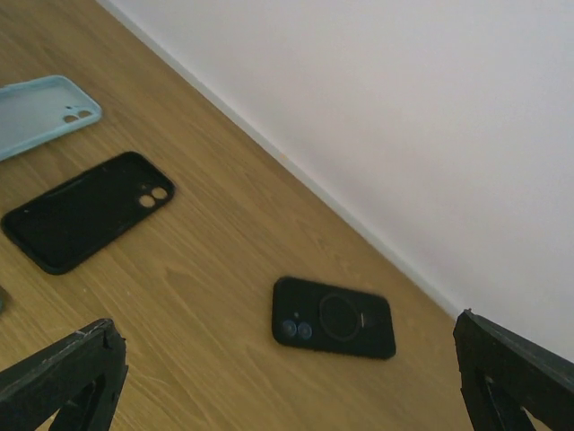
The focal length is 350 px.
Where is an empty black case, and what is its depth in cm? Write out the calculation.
Pixel: (85, 211)
Edge pixels: (22, 251), (158, 169)
Span in pixels = sqrt((158 - 22)^2 + (251 - 169)^2) = 159 px
Physical span ≈ 15.4 cm
Depth = focal length * physical span / span in pixels = 350 * 15.4 / 159 = 33.9 cm
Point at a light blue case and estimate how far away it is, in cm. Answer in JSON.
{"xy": [40, 111], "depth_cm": 38.3}
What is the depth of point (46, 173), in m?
0.353
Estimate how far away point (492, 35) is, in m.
0.310
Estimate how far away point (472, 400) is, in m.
0.087
